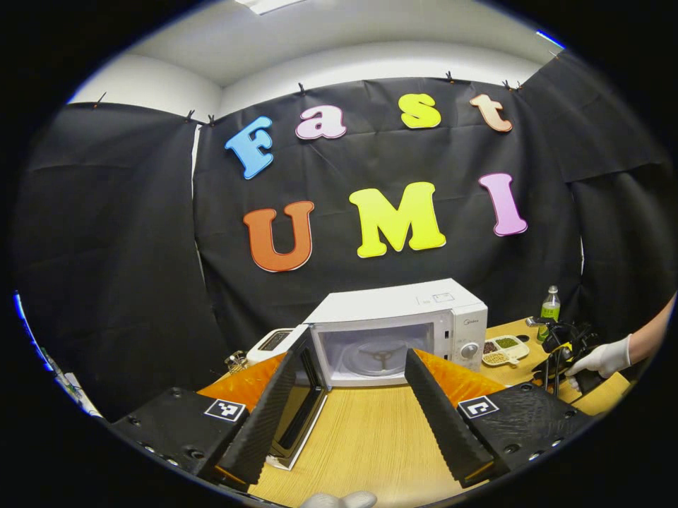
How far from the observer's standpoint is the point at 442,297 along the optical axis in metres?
0.457

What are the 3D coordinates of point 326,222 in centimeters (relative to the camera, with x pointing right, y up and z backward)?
(-4.7, 13.4, -83.9)

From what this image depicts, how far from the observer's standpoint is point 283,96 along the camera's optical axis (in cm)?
84.2

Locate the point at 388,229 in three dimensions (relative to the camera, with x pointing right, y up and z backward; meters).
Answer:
(0.179, 0.102, -0.808)

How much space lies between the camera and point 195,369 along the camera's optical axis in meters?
0.709

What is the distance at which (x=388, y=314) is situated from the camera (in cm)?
43.0

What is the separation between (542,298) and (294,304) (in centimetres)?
105.1

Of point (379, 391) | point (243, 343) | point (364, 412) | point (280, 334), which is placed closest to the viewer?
point (364, 412)

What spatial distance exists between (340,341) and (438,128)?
3.282 ft

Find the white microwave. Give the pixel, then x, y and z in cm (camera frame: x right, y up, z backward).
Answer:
(399, 321), at (11.7, -15.0, -41.2)

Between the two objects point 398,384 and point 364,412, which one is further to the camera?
point 398,384

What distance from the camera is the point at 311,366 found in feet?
1.469

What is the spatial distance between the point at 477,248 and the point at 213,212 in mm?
1097

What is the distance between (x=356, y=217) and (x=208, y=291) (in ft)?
2.381

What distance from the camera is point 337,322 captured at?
43.5 centimetres

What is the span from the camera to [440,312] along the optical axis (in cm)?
39.8

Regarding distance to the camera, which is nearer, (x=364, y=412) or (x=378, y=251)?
(x=364, y=412)

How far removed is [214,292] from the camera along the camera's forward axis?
2.877ft
